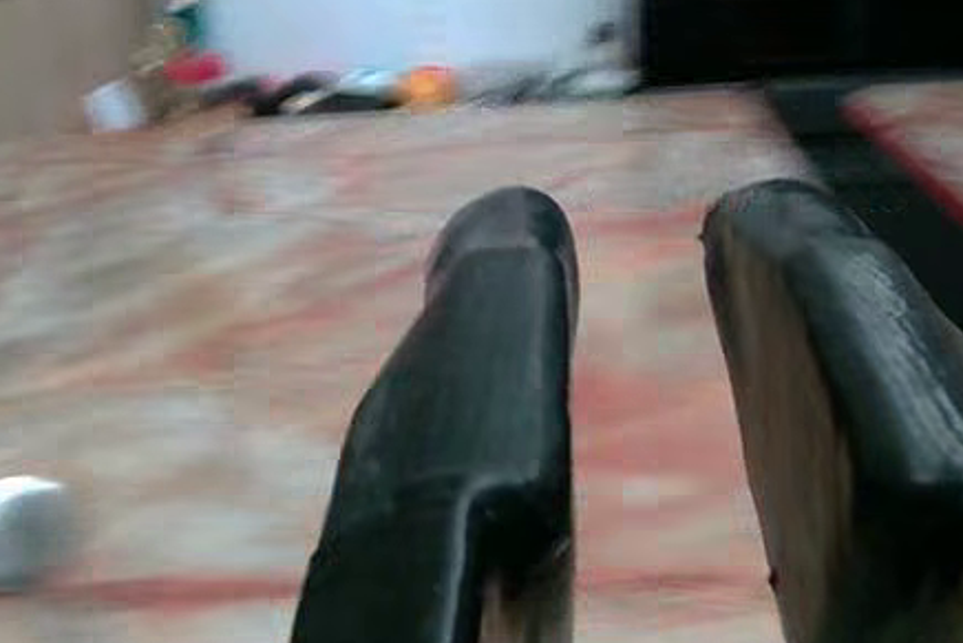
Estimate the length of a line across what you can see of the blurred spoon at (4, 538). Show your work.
True span ≈ 3.6 cm
Edges: (4, 478), (4, 591)
Span in pixels = 591 - 478 = 113 px
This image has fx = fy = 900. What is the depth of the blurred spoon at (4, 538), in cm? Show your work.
Distance = focal length · true span / span in pixels = 900 · 3.6 / 113 = 28.7 cm
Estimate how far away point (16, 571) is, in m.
0.284
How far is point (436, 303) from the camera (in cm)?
7.4
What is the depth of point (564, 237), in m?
0.085
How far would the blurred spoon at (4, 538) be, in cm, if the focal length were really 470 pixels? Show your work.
Distance = focal length · true span / span in pixels = 470 · 3.6 / 113 = 15.0 cm
